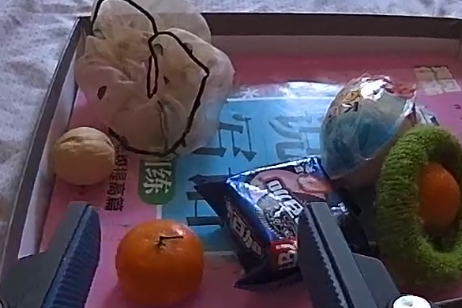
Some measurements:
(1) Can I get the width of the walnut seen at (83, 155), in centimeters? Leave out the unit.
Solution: 3.5
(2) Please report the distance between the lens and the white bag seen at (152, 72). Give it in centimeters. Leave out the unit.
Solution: 27.4
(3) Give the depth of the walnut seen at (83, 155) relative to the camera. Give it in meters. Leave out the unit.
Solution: 0.241
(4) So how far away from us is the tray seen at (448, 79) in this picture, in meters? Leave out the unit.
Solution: 0.329
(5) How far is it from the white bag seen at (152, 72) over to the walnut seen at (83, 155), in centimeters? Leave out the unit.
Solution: 6.3
